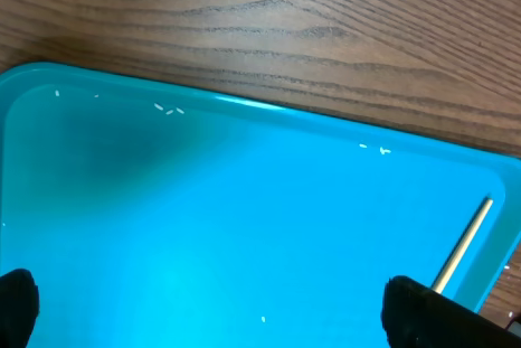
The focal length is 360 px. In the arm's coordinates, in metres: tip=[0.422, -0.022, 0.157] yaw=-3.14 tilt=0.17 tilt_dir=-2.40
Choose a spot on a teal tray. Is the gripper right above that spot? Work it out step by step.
Teal tray: pixel (214, 223)
Going straight down, the gripper lands at: (180, 130)
Offset right in the picture ≈ 0.024 m
Offset up in the picture ≈ -0.072 m
Picture right, in the arm's axes = (cos(yaw), sin(yaw)) = (cos(-3.14), sin(-3.14)) = (-1.000, -0.002)
Picture up, in the arm's axes = (-sin(yaw), cos(yaw)) = (0.002, -1.000)
Move = offset right × picture right + offset up × picture up = 0.024 × (-1.000, -0.002) + (-0.072) × (0.002, -1.000) = (-0.024, 0.072) m
Target = tip + move = (0.422, -0.022) + (-0.024, 0.072) = (0.398, 0.050) m
Distance to move = √((-0.024)² + 0.072²) = 0.076 m
Lined up (within 0.02 m)? 0.076 ≥ 0.02, so no
